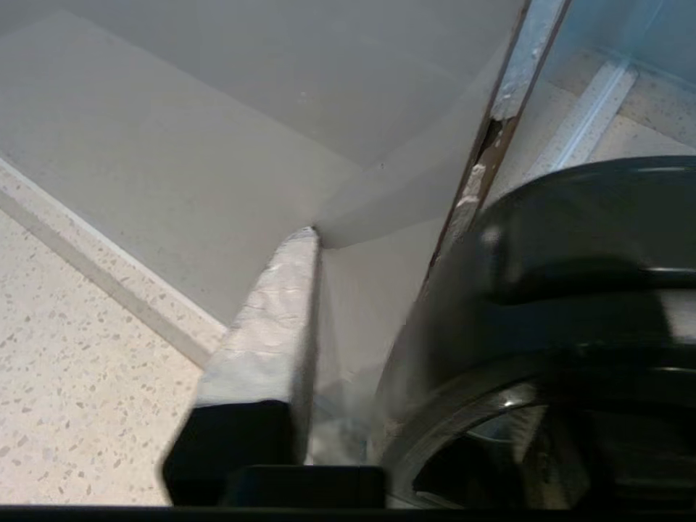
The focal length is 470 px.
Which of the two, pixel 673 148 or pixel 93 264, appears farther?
pixel 673 148

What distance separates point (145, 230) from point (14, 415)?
0.420 ft

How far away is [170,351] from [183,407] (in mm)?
36

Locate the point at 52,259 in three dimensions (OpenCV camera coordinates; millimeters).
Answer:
(-193, -1, 310)

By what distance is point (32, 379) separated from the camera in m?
0.26

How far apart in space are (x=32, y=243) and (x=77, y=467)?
0.16 meters

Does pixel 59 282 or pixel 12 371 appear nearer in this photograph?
pixel 12 371

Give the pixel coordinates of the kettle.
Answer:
(621,290)

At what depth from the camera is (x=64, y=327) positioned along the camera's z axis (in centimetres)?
28.2

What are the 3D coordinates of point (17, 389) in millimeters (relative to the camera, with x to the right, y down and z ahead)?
(-181, 71, 259)

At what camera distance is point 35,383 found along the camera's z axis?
0.26 m

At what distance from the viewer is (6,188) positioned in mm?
290

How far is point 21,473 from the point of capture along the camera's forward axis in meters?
0.23

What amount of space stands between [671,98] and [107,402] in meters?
0.50

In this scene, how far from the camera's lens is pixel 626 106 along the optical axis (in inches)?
17.15

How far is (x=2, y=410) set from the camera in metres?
0.25

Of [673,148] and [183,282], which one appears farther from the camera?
[673,148]

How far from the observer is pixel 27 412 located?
252 millimetres
